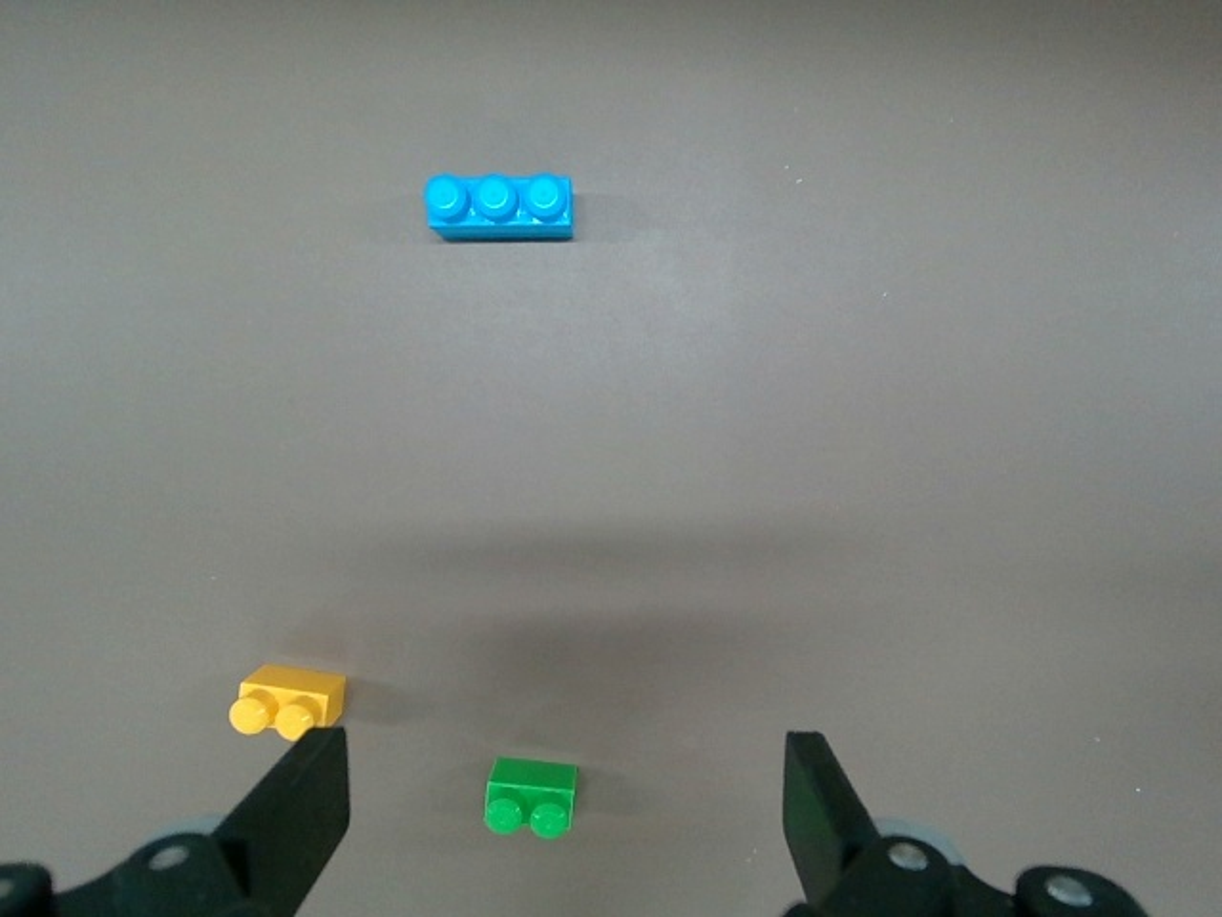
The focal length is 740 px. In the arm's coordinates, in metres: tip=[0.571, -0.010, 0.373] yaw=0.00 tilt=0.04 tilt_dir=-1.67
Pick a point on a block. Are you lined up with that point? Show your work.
Block: pixel (293, 700)
Where the gripper would land: (605, 483)
Error right in the picture ~ -0.223 m
Error up in the picture ~ -0.143 m
Picture right, in the arm's axes = (cos(yaw), sin(yaw)) = (cos(0.00), sin(0.00)) = (1.000, 0.000)
Picture up, in the arm's axes = (-sin(yaw), cos(yaw)) = (0.000, 1.000)
Move = error right * picture right + error up * picture up = -0.223 * (1.000, 0.000) + (-0.143) * (0.000, 1.000) = (-0.223, -0.143) m
Goal = tip + move = (0.571, -0.010) + (-0.223, -0.143) = (0.348, -0.153) m
Distance to move = sqrt((-0.223)**2 + (-0.143)**2) = 0.265 m
Lined up (within 0.02 m)? 0.265 >= 0.02, so no
